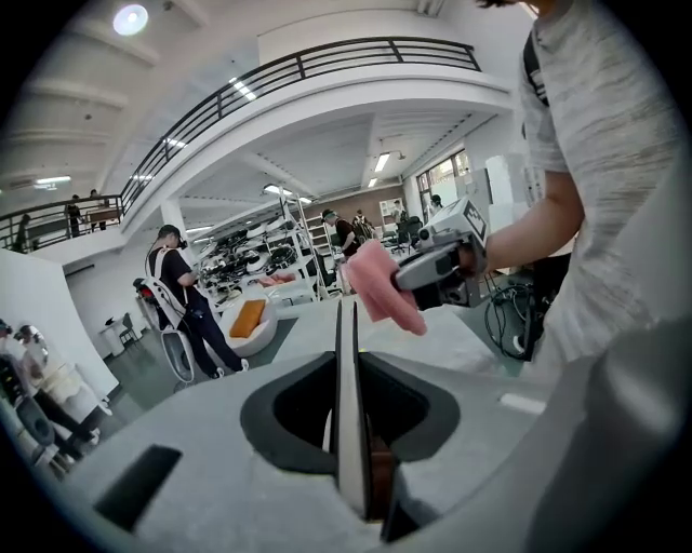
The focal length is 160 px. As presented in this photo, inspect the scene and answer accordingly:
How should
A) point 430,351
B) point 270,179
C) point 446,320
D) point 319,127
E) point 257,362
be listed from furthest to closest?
point 270,179, point 319,127, point 257,362, point 446,320, point 430,351

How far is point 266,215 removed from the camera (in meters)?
2.129

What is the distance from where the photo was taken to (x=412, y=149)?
3.560 m

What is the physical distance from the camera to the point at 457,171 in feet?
10.940

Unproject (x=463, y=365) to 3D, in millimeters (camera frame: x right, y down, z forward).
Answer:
(300, 242, 331)

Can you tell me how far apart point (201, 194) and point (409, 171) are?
6.383m

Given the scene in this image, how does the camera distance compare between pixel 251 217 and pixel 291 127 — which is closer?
pixel 291 127

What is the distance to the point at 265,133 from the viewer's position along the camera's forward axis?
145.8cm

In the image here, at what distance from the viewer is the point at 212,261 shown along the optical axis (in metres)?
2.102

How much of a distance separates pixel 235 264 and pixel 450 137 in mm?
5089

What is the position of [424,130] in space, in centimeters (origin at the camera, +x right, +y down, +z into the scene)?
(159.9, -291.2, 251.2)

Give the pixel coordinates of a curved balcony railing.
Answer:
[323, 61]

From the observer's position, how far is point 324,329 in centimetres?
64.2

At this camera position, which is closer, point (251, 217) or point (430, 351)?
point (430, 351)

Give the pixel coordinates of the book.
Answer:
[347,388]

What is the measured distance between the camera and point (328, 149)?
286.0 cm

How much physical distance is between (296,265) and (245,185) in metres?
3.013

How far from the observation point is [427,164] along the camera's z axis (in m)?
4.232

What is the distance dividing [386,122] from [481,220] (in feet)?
10.275
